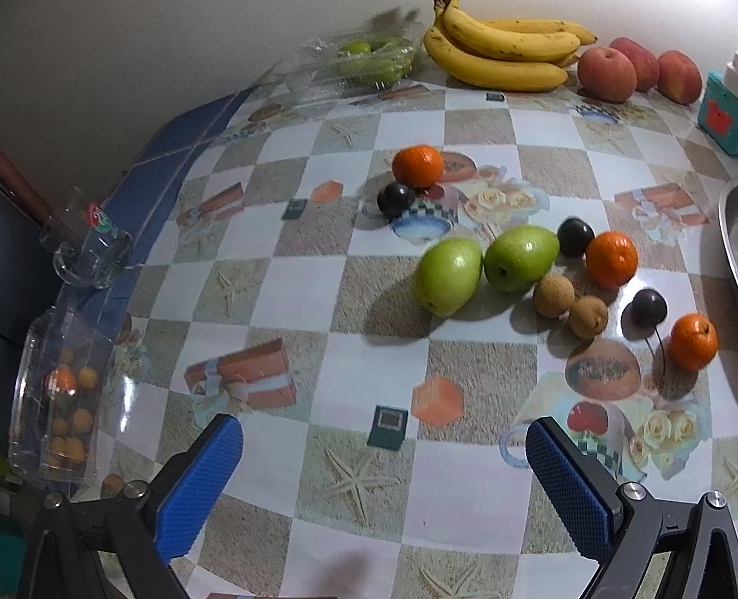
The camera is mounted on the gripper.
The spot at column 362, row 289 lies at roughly 23.6 cm from the camera.
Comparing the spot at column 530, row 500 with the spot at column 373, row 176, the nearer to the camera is the spot at column 530, row 500.
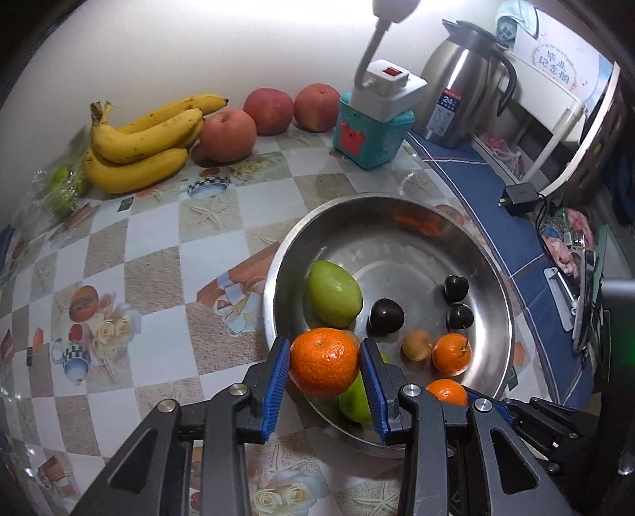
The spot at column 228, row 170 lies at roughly 25.9 cm from the camera.
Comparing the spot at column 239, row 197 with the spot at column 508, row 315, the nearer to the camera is the spot at column 508, row 315.
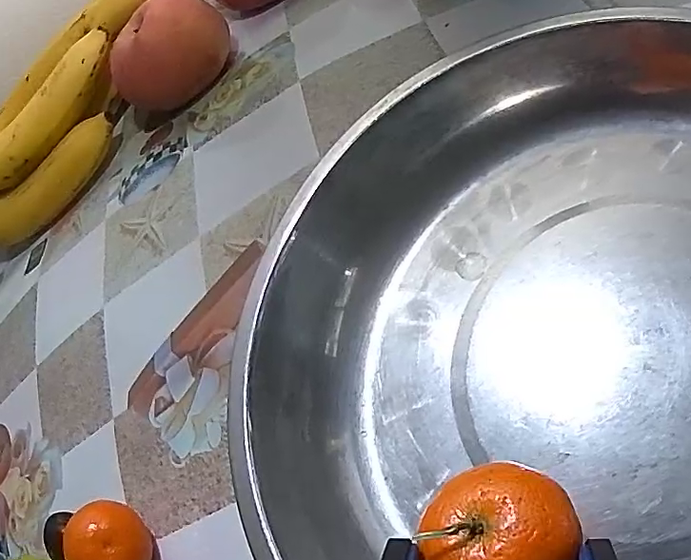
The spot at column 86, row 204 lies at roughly 34.9 cm from the camera.
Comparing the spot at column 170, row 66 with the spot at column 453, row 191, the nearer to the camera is the spot at column 453, row 191.
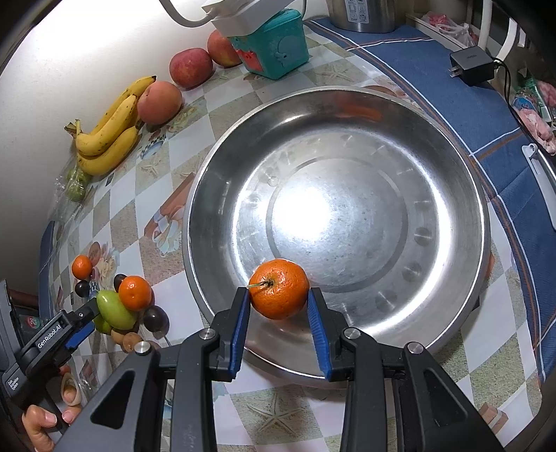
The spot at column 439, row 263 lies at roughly 12.6 cm from the camera.
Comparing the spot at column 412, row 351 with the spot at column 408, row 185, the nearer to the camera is the spot at column 412, row 351.
